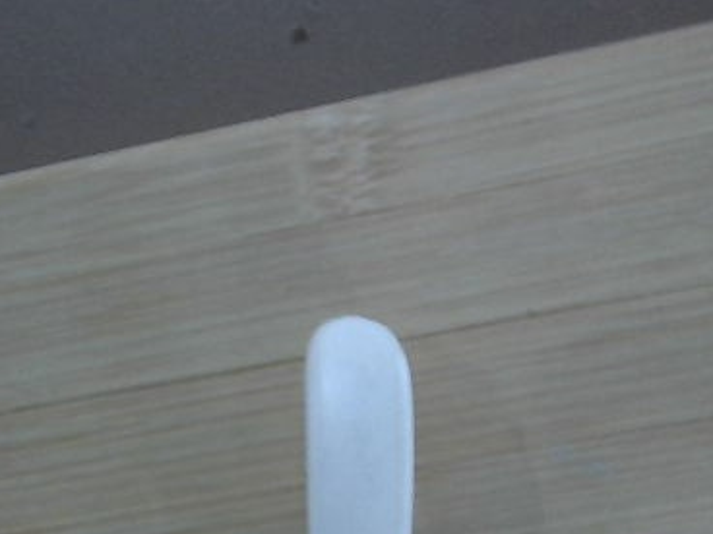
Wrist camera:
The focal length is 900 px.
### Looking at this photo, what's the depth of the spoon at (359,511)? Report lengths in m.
0.145 m.

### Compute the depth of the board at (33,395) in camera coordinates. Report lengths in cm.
15.7 cm.

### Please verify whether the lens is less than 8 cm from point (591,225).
No.

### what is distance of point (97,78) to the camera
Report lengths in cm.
16.8 cm.

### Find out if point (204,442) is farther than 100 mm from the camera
Yes.

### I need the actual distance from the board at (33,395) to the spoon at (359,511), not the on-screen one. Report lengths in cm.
6.2 cm.

